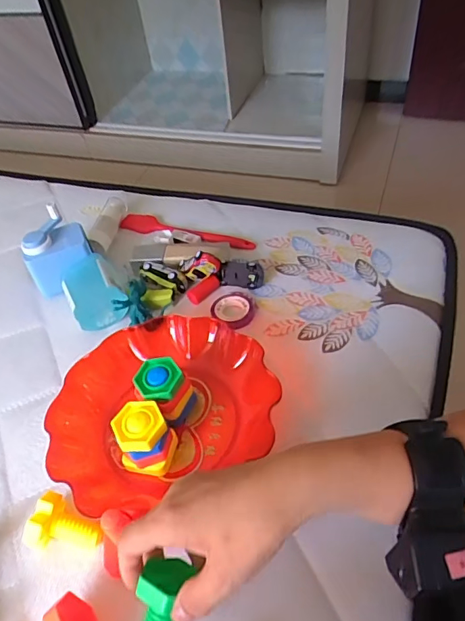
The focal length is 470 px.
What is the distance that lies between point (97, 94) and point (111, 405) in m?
1.238

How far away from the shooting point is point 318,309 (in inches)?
20.87

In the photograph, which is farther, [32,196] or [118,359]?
[32,196]

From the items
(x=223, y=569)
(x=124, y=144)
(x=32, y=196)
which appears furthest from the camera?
(x=124, y=144)

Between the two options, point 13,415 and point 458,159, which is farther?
point 458,159

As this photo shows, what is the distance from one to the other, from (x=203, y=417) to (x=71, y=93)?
123.6 cm

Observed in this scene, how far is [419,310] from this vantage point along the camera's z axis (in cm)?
52.1

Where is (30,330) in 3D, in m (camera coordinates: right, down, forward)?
(-0.237, 0.023, 0.556)

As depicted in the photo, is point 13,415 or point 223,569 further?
point 13,415

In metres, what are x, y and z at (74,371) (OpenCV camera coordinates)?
(-0.157, 0.060, 0.469)

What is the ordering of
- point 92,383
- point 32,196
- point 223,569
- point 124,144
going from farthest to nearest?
point 124,144, point 32,196, point 92,383, point 223,569

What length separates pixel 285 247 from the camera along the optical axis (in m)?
0.609

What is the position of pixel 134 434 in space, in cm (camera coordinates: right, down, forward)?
(-8.2, 10.4, 39.9)

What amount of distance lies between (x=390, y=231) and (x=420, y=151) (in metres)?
0.922

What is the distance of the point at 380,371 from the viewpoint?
0.473 metres

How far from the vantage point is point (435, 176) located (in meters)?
1.318

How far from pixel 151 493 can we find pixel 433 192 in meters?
1.191

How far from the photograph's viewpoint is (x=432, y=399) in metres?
0.452

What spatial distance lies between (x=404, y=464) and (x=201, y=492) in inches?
4.88

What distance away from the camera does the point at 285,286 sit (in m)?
0.561

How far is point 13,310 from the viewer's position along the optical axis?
0.581 metres

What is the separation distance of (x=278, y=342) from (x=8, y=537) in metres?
0.305

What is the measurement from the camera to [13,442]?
46.1cm
